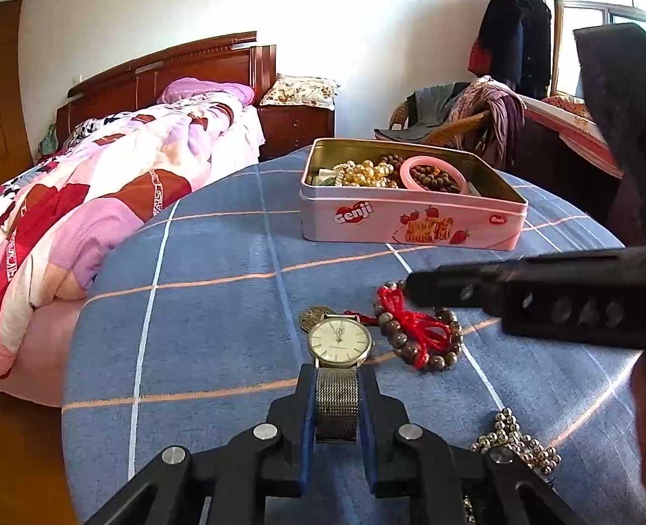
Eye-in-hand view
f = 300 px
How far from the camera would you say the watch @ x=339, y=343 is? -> 137 mm
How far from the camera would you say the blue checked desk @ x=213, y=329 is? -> 169 mm
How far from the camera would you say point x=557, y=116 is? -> 983 mm
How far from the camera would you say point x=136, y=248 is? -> 228 mm
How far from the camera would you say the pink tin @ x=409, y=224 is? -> 237 mm
